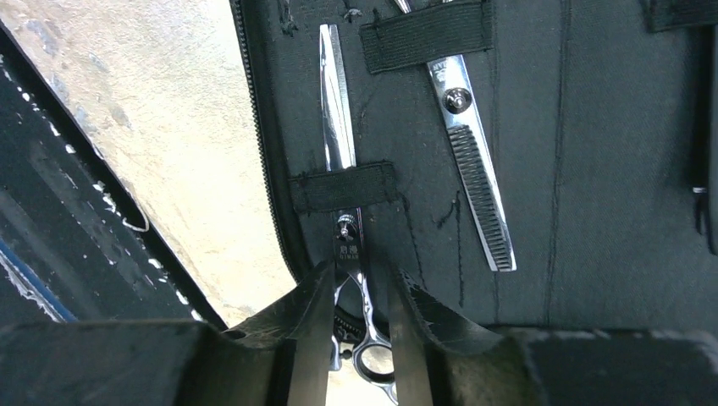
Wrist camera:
1. State whether the black zip case seen at <592, 71> appears left or right of the gripper. Answer in a sentence.
That's right.
2. Project the fingertip-to-black zip case seen at <592, 71> vector onto the approach axis: how long is it? Tell me briefly.
Roughly 0.031 m.
3. distance gripper fingertips→the scissors seen at <350, 254>? Tell me briefly.
Something like 0.009 m.
